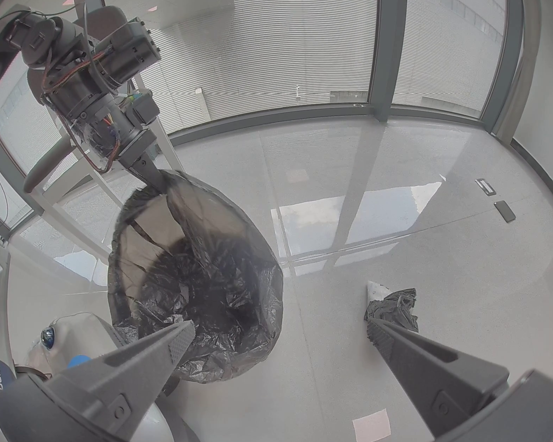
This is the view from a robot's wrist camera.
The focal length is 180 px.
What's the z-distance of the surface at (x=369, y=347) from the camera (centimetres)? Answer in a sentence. In this image, the depth of the surface at (x=369, y=347) is roughly 33.4cm.
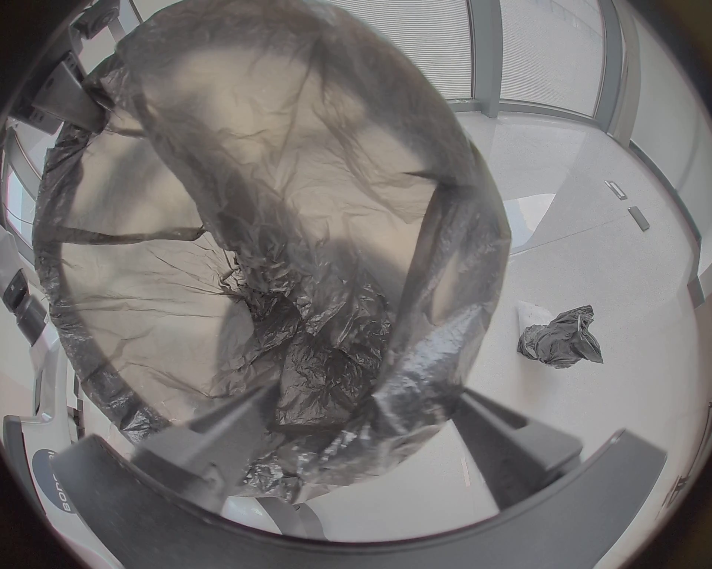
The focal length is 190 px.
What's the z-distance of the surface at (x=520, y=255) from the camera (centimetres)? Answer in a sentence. In this image, the depth of the surface at (x=520, y=255) is roughly 36.1cm.
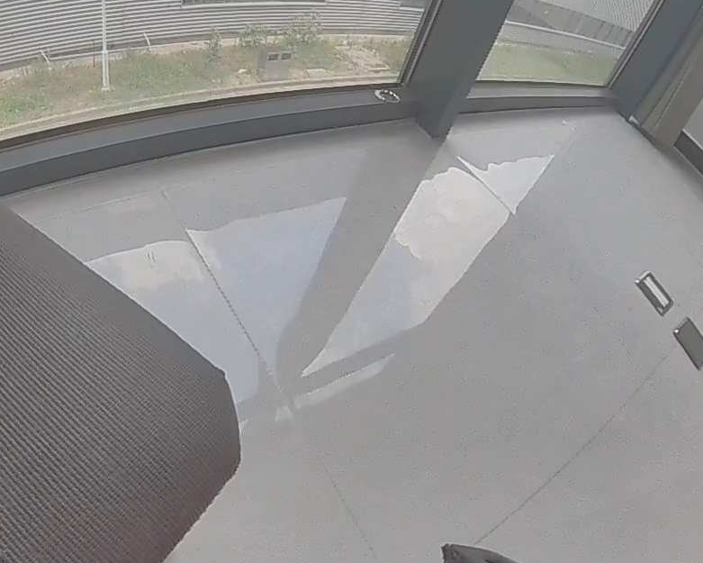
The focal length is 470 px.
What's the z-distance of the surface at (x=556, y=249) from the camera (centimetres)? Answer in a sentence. In this image, the depth of the surface at (x=556, y=249) is roughly 117.4cm.
